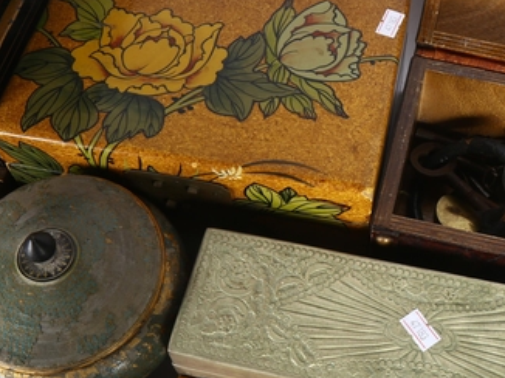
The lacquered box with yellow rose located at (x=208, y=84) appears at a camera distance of 65.2 centimetres.
